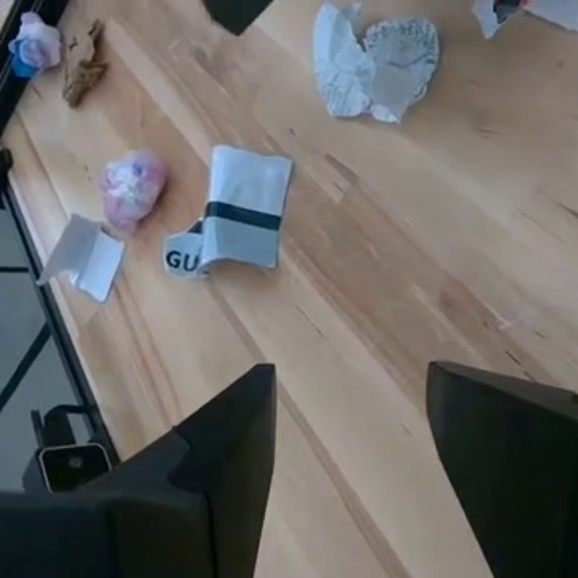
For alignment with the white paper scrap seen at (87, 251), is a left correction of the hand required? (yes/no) yes
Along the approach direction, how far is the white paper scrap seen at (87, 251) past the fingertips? approx. 29.0 centimeters
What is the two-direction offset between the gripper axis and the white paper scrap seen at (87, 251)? left: 17.7 centimeters, down: 5.4 centimeters
